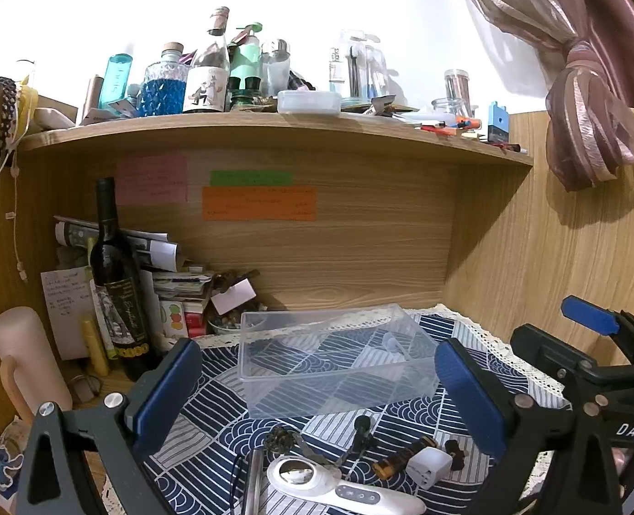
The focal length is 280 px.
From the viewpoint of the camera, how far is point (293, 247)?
0.522 metres

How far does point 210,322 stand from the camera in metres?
0.435

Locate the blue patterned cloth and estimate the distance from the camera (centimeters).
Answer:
(209,404), 30.2 centimeters

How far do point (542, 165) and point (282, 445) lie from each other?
53.5 cm

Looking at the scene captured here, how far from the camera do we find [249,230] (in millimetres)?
495

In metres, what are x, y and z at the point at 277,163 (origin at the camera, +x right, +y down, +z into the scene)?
(-0.069, -0.167, 0.473)

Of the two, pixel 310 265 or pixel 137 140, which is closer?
pixel 137 140

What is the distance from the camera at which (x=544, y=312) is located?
33.1cm

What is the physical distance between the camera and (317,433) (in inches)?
10.90

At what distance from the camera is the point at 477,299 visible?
1.636ft

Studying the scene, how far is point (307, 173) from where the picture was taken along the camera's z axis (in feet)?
1.605

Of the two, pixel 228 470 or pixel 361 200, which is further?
pixel 361 200

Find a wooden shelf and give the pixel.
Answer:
(273, 130)

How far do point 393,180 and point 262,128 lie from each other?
33.2 centimetres

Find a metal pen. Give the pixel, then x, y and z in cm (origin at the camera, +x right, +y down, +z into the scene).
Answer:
[252,491], at (-6.2, 22.3, 19.3)

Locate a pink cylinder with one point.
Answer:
[29,363]

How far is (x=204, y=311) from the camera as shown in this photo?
42.3 cm

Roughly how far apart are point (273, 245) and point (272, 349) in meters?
0.189

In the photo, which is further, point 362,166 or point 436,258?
point 436,258

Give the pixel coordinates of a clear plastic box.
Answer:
(332, 363)

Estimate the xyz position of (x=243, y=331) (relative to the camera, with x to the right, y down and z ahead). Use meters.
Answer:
(-0.099, 0.100, 0.361)

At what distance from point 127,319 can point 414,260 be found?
549 millimetres

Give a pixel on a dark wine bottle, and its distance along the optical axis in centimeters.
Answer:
[118,286], 28.6 centimeters
